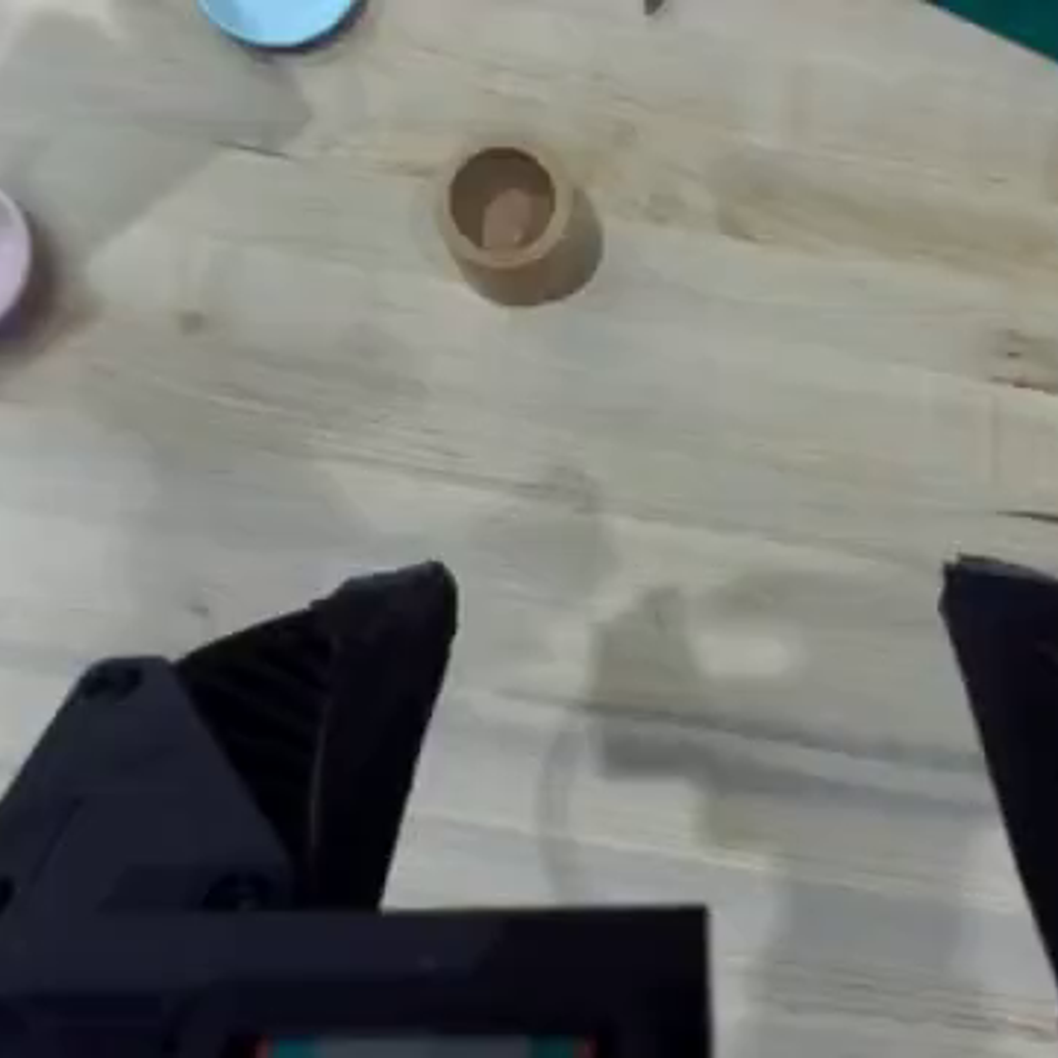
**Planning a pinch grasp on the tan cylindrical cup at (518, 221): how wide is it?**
5.8 cm wide.

